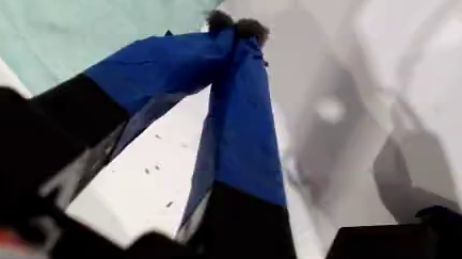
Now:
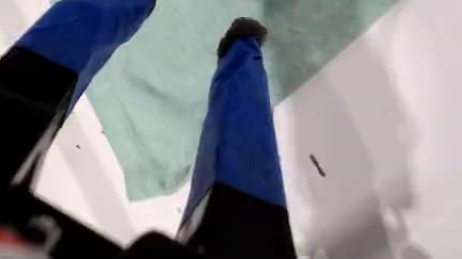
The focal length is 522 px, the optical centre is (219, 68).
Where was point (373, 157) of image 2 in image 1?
[310, 14]
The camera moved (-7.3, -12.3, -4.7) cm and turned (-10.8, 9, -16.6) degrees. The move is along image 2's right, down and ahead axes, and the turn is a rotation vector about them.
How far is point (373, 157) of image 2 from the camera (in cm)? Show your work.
Match in image 1: (310, 14)
Lens distortion: small
Without the rotation = (310, 14) rotated by (10.8, -9, 16.6) degrees = (256, -68)
Disparity in y = -68 - 157 = -225 px
Pixels from centre = -68 - 68 = -136 px
Depth = (focal length * move down - pixels from centre * move ahead) / disparity = (522 * (-12.3) - (-136) * (-4.7)) / (-225) = (-6420.6 - 639.2) / (-225) = -7059.8 / (-225) = 31.4 cm
